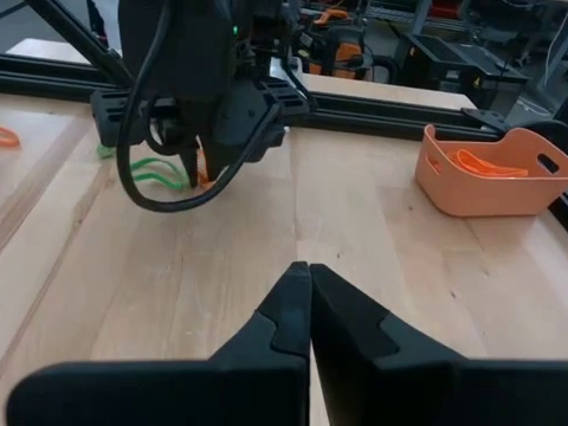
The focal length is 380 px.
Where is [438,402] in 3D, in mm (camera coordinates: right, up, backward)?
(16, -20, -41)

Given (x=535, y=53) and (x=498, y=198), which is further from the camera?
(x=535, y=53)

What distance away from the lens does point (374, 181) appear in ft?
1.435

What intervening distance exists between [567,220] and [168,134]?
0.423 meters

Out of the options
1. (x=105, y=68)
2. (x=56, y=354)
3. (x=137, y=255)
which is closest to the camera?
(x=56, y=354)

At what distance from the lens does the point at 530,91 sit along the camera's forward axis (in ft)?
10.327

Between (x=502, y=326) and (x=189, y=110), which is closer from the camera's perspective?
(x=189, y=110)

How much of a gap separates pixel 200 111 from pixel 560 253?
0.373m

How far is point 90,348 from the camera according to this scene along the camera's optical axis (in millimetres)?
244

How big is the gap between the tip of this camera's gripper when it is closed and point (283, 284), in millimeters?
20

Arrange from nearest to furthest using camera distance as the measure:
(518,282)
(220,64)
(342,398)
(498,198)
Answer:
(342,398)
(220,64)
(518,282)
(498,198)

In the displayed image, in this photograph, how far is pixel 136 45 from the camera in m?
0.196

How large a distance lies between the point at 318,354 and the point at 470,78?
2.083 meters

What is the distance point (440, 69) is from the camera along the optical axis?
6.042 ft

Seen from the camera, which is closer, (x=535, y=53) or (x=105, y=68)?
(x=105, y=68)

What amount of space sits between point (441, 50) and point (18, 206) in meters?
2.120

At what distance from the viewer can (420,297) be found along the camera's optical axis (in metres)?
0.319

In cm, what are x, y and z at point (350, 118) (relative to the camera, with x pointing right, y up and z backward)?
(8.7, 12.2, -50.2)

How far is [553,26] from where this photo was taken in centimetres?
321.1

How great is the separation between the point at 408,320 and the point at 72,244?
27.4cm

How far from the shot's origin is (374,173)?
0.450 meters

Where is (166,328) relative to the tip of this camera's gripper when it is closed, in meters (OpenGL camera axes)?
(-0.090, -0.061, -0.154)

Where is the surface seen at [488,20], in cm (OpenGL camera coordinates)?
(169.5, 159.9, -321.2)

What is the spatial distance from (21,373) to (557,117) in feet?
6.596

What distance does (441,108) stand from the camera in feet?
1.884

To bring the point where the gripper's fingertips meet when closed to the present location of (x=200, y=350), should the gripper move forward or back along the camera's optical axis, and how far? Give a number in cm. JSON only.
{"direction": "forward", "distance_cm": 14.6}

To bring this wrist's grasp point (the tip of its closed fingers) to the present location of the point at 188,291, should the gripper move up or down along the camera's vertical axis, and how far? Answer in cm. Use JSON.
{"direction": "down", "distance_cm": 4.1}
